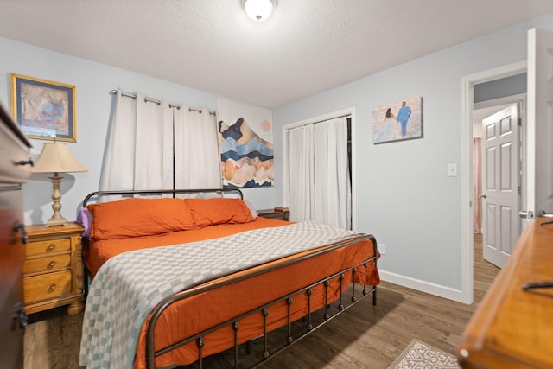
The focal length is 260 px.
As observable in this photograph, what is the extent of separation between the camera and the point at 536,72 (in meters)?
1.58

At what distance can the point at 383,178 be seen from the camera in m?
2.98

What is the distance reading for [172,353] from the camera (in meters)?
1.08

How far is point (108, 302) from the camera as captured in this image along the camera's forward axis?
135 centimetres

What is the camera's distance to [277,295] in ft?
4.69

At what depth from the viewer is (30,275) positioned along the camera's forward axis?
6.60 feet

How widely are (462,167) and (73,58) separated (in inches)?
154

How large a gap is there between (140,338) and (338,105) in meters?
3.22

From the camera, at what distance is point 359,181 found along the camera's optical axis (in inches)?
127

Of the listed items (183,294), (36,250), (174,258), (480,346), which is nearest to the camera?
(480,346)

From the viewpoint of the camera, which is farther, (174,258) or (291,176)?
(291,176)

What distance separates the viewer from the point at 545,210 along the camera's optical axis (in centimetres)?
155

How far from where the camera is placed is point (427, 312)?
7.24 feet

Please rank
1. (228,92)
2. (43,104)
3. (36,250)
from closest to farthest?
(36,250)
(43,104)
(228,92)

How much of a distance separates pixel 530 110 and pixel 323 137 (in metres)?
2.22

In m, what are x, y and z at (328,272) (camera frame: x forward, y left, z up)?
(1.74, -0.35, -0.59)

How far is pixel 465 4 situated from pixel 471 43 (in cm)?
61

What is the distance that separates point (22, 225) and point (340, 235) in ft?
6.10

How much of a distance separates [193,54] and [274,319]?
246cm

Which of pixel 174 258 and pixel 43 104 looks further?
pixel 43 104

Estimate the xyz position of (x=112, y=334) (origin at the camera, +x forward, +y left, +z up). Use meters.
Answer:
(1.23, 0.78, -0.71)

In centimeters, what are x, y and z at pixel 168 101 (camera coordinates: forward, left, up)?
(317, 133, 101)
